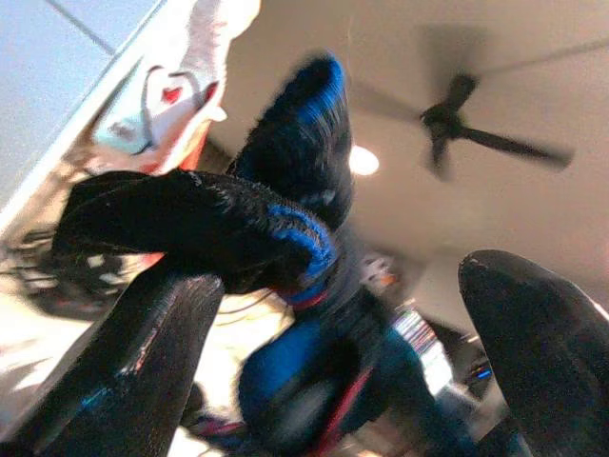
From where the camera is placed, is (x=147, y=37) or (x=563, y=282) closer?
(x=563, y=282)

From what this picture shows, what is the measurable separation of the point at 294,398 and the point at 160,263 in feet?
0.22

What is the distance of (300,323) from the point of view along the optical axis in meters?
0.13

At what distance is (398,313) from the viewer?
142mm

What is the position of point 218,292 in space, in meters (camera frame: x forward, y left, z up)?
(0.083, 0.020, -0.014)

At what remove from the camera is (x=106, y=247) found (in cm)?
8.2

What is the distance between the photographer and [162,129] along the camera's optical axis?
42.2 centimetres

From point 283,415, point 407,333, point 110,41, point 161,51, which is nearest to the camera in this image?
point 283,415

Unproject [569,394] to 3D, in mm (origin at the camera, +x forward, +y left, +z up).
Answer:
(65, -43, -28)

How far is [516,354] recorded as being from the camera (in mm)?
77

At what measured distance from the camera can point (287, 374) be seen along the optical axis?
0.12m

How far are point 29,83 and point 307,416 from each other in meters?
0.29

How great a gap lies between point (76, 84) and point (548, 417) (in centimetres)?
34.7

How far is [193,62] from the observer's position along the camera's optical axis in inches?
17.71

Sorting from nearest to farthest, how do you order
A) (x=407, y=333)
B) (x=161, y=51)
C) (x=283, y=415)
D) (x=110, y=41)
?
(x=283, y=415)
(x=407, y=333)
(x=110, y=41)
(x=161, y=51)

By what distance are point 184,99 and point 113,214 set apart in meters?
0.40

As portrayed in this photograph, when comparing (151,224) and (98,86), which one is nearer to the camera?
(151,224)

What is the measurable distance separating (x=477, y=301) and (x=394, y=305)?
52 millimetres

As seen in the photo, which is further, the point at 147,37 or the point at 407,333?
the point at 147,37

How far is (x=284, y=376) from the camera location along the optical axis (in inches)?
4.73

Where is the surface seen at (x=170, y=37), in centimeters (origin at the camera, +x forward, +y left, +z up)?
(43.6, 16.3, 22.1)

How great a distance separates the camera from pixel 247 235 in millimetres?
80

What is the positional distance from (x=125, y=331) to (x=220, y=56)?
0.46 metres
